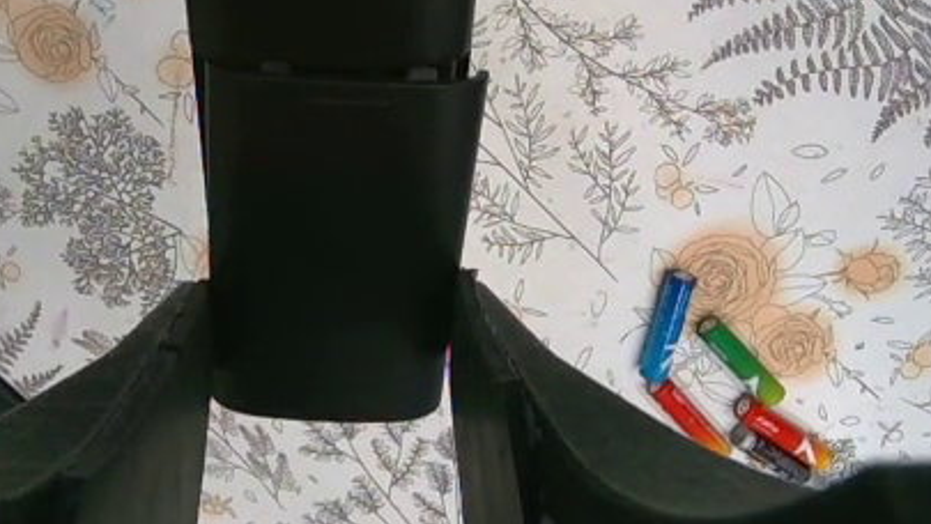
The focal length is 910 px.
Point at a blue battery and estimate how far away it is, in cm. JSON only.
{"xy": [672, 306], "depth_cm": 32.6}
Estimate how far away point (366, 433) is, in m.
0.36
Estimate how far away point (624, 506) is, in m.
0.06
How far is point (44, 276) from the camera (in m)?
0.34
